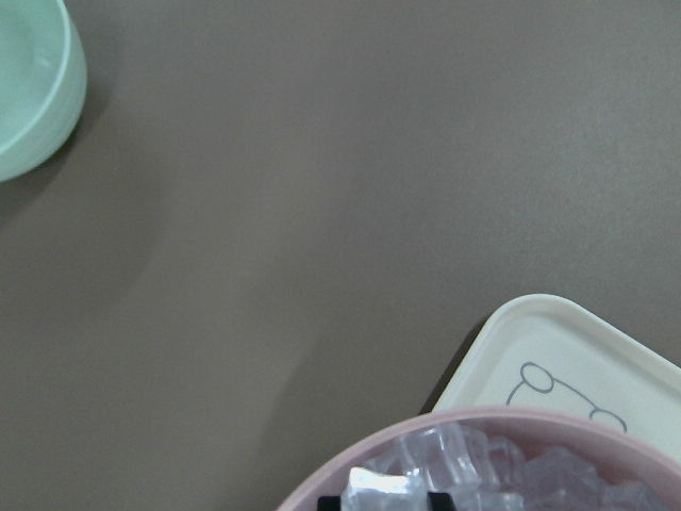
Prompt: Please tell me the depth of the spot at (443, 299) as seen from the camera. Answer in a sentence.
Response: It's roughly 275 mm from the lens.

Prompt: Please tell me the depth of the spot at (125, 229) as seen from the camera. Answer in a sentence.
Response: It's roughly 293 mm from the lens.

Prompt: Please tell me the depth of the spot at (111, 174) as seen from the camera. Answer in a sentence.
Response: It's roughly 301 mm from the lens.

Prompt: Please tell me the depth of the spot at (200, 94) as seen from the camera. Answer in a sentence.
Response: It's roughly 311 mm from the lens.

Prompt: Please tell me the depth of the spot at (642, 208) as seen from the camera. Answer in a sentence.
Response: It's roughly 283 mm from the lens.

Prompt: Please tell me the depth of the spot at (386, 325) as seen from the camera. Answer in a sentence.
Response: It's roughly 273 mm from the lens.

